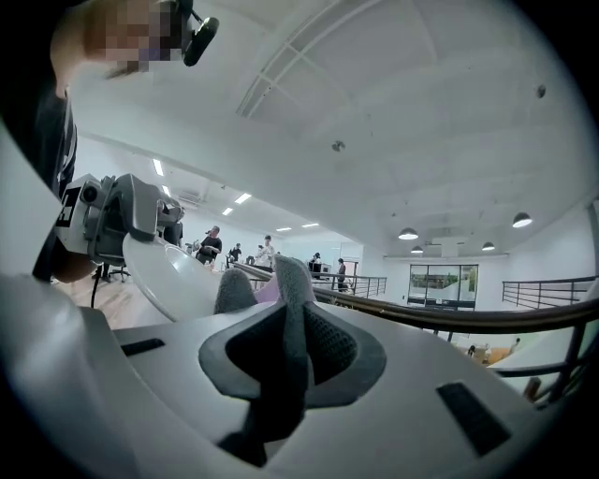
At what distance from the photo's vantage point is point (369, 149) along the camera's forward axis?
8.305 ft

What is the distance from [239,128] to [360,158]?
2.578 meters

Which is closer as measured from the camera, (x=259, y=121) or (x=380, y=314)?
(x=380, y=314)

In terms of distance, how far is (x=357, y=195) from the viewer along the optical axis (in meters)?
4.024

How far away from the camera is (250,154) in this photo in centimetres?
215.5

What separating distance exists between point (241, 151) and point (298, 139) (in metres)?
1.268

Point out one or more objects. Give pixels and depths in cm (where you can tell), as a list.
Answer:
- plate (173, 281)
- cloth (291, 281): 10.9 cm

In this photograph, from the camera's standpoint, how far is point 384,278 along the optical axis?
20.266 feet

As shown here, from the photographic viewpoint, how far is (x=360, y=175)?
10.860 ft

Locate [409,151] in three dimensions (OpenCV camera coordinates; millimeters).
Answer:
(2377, -1753, 2237)

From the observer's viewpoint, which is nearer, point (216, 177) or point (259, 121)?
point (216, 177)

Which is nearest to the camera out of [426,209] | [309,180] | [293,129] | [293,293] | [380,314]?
[293,293]

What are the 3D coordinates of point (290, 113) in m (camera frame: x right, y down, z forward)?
(-0.096, -2.153, 2.065)

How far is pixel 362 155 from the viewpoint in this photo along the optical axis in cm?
273.6

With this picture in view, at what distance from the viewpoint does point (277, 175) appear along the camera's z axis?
8.213ft

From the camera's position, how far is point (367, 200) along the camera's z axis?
419.0 cm

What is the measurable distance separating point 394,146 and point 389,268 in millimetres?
6122

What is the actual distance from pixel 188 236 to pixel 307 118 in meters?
6.192
